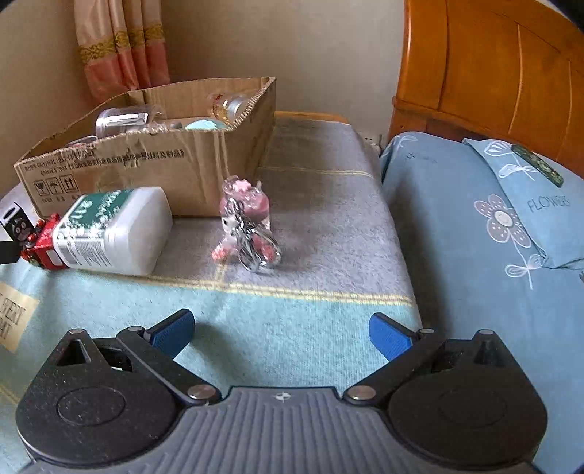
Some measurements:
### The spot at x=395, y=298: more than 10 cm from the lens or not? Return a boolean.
true

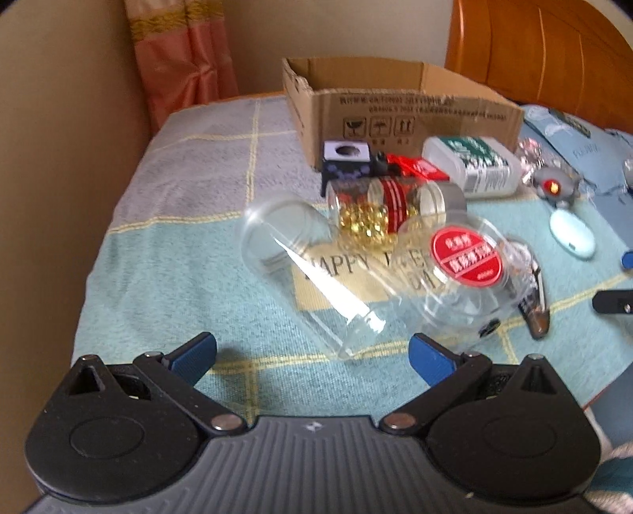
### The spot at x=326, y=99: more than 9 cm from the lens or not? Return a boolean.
true

